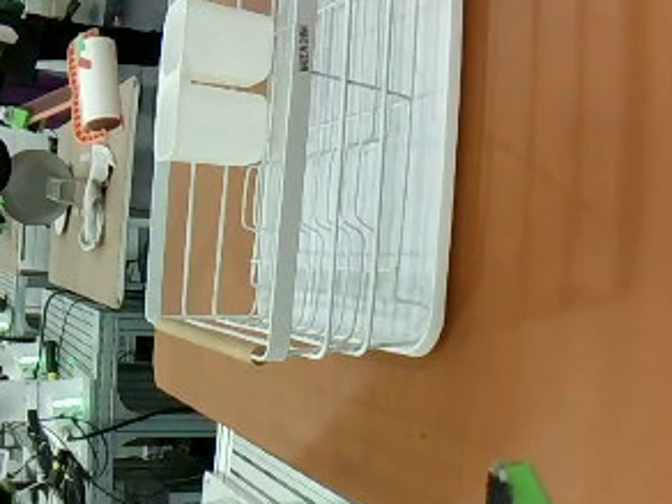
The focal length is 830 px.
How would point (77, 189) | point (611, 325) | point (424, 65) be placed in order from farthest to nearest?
point (77, 189)
point (424, 65)
point (611, 325)

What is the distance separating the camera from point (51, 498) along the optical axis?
2333 mm

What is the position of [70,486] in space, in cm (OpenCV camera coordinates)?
(-71.6, 63.7, 211.9)

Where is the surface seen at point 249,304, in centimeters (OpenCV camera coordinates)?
(-10.6, 6.5, 102.4)

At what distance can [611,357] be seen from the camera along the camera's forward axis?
478 millimetres

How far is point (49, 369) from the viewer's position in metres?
2.38

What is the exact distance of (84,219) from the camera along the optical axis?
2.16m

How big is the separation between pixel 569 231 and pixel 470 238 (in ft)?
0.36

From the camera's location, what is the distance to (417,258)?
2.184ft

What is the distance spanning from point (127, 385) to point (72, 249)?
0.45m

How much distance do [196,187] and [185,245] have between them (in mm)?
97

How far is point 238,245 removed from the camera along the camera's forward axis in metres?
1.06

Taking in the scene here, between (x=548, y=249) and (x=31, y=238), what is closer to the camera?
(x=548, y=249)

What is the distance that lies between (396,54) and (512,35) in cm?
14.6

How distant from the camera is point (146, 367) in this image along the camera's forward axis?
2.09m

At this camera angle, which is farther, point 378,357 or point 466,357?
point 378,357

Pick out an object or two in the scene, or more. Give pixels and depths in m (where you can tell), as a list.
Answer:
- cup (215, 86): 0.744 m
- rack (323, 90)

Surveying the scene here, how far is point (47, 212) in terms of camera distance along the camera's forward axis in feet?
7.56
